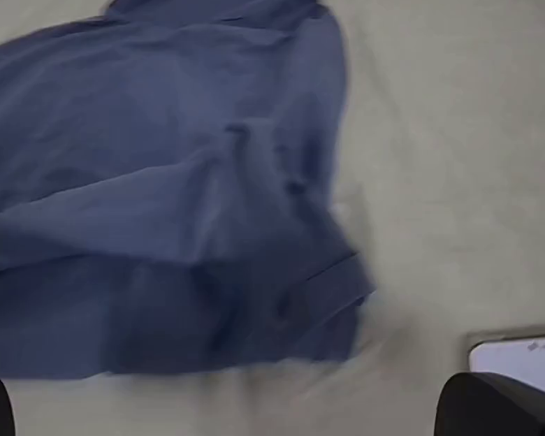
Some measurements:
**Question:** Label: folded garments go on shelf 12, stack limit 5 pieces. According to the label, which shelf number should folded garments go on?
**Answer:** Folded garments should go on shelf 12.

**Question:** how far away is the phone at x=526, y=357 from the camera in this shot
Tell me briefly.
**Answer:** I'd say 17.0 centimeters.

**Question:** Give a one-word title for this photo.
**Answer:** Laundry

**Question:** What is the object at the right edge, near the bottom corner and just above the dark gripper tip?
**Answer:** A phone

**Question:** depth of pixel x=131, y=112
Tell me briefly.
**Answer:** 27.7 centimeters, roughly.

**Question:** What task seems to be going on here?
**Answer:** A garment is apparently being folded or straightened out on a flat surface.

